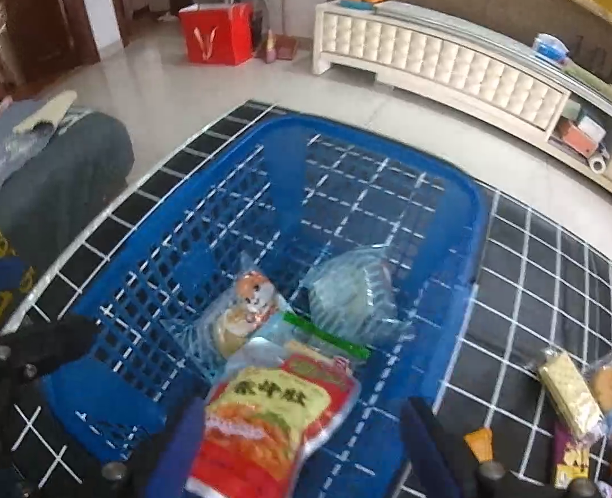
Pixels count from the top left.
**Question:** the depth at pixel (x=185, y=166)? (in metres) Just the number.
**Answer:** 0.432

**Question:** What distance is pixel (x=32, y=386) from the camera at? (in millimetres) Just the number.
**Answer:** 242

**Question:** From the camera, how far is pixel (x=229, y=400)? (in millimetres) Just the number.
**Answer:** 164

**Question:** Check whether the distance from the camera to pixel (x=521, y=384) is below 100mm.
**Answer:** No

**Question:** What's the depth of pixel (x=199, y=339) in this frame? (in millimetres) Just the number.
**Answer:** 231

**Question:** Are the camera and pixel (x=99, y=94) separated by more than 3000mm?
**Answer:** No

